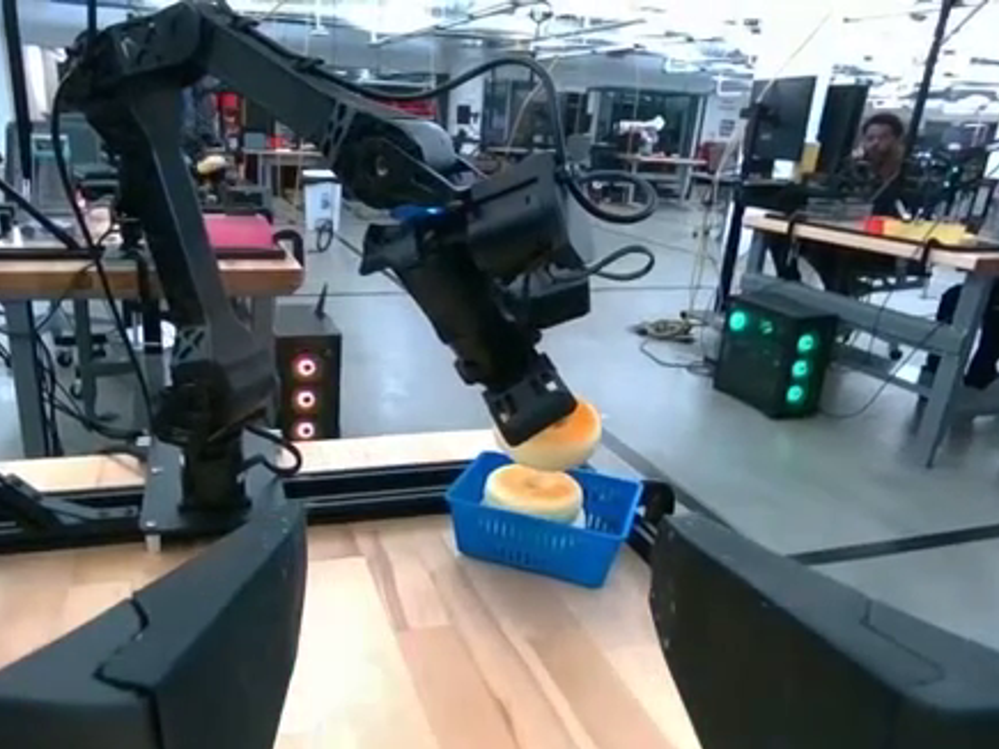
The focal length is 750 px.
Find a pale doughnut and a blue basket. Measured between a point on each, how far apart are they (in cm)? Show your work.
Pale doughnut: at (533, 492), depth ≈ 62.8 cm
Blue basket: at (506, 538), depth ≈ 63.0 cm
Gap in the image plane ≈ 4.5 cm
Depth gap = 63.0 − 62.8 = 0.2 cm
Total distance = √(gap in the image plane² + depth gap²) = √(4.5² + 0.2²) = 4.5 cm
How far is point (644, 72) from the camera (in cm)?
470.7
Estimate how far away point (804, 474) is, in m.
2.839
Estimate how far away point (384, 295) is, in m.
5.128
